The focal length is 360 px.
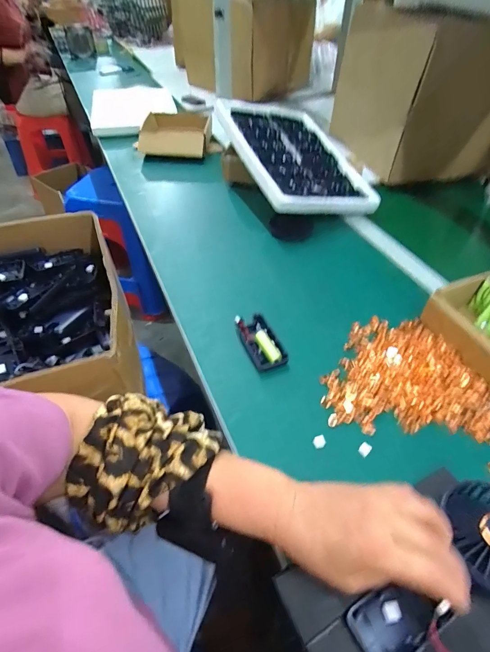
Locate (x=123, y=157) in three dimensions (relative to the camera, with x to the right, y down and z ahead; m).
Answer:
(-0.321, -0.447, 0.953)

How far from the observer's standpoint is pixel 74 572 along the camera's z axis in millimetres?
212

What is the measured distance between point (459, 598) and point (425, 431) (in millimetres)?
197

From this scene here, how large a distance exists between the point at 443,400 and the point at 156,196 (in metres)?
0.65

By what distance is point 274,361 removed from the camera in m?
0.47

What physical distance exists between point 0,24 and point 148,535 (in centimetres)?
204.2

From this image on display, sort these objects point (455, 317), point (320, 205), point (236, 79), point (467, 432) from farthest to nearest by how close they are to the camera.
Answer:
point (236, 79) → point (320, 205) → point (455, 317) → point (467, 432)

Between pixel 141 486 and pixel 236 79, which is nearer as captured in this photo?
pixel 141 486

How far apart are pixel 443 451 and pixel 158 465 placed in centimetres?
31.6

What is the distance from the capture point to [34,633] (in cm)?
17.6

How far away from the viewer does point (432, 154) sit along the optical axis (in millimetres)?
772

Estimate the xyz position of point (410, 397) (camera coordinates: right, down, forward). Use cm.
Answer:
(20.3, 8.8, 44.3)

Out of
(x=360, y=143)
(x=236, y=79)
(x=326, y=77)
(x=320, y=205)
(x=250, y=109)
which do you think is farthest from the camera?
(x=326, y=77)

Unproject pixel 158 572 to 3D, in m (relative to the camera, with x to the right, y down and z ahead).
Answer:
(-0.110, 0.311, 0.456)

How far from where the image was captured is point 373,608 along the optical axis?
28.8 cm

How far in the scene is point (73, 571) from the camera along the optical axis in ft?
0.70

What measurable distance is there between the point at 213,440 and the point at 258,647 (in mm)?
794

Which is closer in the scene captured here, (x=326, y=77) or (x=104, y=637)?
(x=104, y=637)

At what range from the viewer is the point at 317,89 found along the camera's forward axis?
51.52 inches

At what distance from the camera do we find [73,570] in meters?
0.21

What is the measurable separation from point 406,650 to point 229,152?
81.3cm

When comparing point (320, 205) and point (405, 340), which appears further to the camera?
point (320, 205)

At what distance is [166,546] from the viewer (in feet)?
1.51
